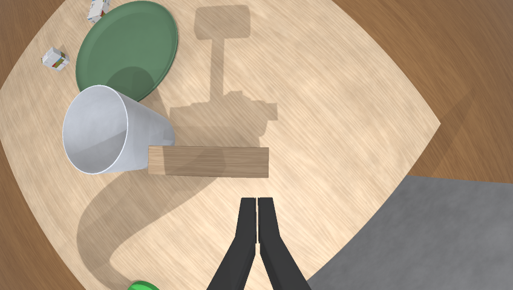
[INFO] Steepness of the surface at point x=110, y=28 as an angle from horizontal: 1 deg
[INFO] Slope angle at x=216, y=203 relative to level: 0 deg
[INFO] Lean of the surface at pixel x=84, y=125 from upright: 0 deg
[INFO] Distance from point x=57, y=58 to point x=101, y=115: 28.2cm
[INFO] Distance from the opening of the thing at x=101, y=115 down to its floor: 17.8cm
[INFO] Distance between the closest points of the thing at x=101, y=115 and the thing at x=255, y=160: 2.8cm
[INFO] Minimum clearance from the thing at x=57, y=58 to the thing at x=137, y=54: 5.3cm
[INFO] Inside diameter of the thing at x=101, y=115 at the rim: 10.9cm
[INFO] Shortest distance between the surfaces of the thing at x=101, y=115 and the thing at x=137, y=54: 1.8cm
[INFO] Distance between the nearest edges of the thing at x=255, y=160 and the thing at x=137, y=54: 13.0cm
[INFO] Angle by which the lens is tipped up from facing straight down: 4 deg
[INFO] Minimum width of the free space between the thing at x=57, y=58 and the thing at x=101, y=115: 26.9cm
